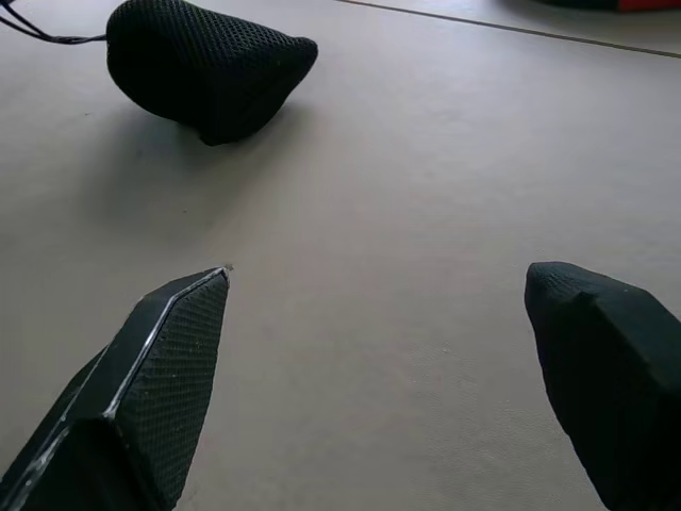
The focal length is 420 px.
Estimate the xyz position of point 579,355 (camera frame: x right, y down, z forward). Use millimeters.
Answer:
(42, 17, 73)

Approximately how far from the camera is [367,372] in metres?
0.156

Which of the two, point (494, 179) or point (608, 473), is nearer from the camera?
point (608, 473)

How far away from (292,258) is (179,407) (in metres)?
0.125

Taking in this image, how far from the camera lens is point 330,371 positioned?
0.159 m

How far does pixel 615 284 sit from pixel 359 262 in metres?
0.115

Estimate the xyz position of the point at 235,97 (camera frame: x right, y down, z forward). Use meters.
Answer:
(-0.056, -0.088, 0.226)

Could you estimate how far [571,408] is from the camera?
0.249 feet

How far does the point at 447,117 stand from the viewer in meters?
0.217

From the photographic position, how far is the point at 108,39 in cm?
25.5

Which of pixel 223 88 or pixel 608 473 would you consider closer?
pixel 608 473

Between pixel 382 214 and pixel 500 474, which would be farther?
pixel 382 214

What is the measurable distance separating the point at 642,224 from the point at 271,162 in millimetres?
175

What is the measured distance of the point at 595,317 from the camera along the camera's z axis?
6.8 centimetres

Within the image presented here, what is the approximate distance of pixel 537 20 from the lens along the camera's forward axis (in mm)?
243

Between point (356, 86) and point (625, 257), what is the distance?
170 millimetres

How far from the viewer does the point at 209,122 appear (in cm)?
23.0

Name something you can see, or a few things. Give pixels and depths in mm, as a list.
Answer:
- pouch [203,64]: 221 mm
